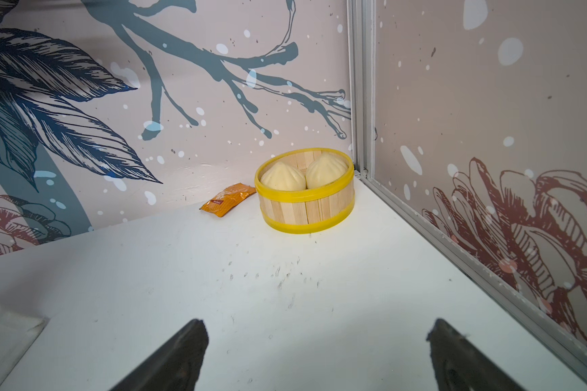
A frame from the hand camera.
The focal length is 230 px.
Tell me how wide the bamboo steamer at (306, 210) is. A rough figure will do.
It measures about 6 in.
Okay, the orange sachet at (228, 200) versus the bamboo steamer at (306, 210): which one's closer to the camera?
The bamboo steamer is the nearer one.
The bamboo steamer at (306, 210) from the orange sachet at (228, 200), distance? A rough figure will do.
The distance is about 7 in.
